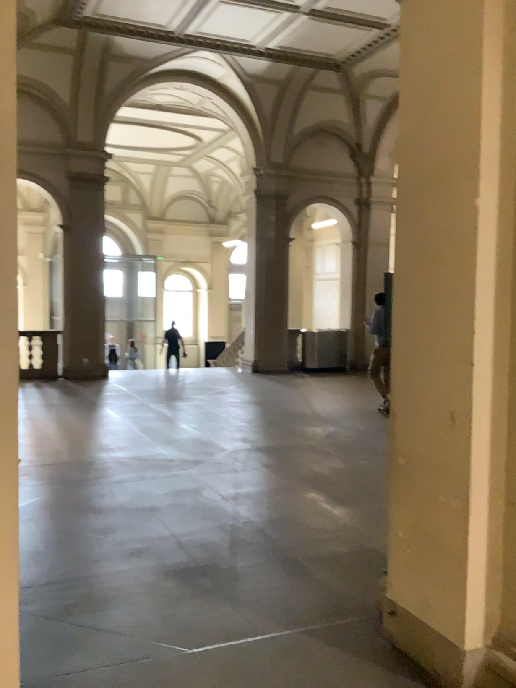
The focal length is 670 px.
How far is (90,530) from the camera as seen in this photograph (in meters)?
4.70

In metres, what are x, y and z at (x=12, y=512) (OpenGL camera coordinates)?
(-0.74, -0.50, -2.02)

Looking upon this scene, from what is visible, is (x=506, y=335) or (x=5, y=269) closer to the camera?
(x=5, y=269)

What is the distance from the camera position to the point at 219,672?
2.97m

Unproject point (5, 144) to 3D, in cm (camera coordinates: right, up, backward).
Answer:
(-73, 58, -193)

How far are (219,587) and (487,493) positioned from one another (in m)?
1.73

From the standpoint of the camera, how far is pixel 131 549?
14.3 ft

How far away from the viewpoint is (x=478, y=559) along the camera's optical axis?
110 inches

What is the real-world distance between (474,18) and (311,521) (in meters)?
3.50

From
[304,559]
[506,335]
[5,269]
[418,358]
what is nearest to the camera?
[5,269]

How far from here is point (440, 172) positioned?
9.42ft

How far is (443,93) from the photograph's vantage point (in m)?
2.84

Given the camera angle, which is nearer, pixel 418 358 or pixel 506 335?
pixel 506 335

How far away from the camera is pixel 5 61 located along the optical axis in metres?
1.95

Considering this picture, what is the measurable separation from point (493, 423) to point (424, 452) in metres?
0.35

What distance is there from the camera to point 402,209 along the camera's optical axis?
10.2ft

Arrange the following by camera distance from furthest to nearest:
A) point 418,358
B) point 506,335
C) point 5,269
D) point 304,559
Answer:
point 304,559, point 418,358, point 506,335, point 5,269

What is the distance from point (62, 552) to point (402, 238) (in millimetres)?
2880

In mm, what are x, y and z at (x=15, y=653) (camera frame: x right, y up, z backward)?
(-768, -979, -2136)

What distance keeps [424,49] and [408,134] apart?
36 centimetres

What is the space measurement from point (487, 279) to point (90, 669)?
2.38 m

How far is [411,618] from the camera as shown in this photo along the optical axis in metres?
3.08
